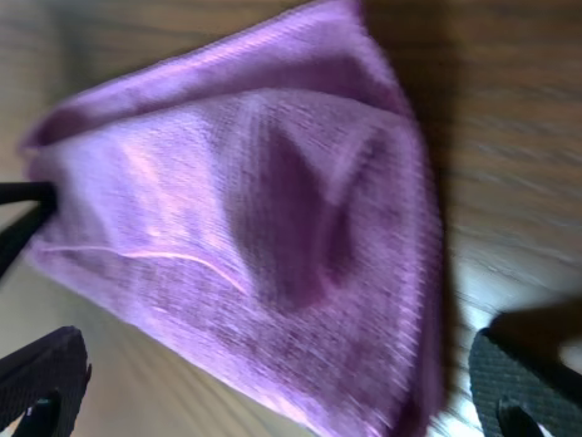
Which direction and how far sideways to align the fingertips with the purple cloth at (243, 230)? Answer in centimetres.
Left: 0.9 cm.

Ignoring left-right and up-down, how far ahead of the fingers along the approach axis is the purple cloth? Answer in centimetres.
Roughly 2.8 cm.

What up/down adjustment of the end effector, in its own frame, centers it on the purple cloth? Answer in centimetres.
Up: 1.9 cm.

